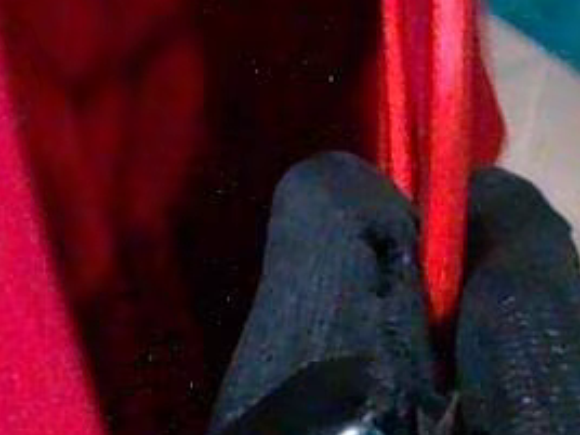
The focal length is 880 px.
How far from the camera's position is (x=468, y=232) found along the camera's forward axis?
0.257ft

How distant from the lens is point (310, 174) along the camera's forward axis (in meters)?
0.081

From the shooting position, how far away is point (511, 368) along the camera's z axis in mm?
64

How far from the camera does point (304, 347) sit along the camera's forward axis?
0.065m

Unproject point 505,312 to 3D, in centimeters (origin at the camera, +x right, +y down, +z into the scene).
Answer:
(1.7, 0.7, 6.8)

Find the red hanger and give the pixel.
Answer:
[444,31]

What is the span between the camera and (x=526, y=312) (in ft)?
0.221

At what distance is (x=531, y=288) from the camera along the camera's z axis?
7.0 centimetres

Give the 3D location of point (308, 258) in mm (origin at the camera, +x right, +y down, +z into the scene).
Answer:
(2, 3, 72)

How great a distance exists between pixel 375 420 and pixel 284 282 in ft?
0.050

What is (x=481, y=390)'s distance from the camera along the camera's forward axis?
0.064 meters

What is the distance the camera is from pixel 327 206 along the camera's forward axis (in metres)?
0.076
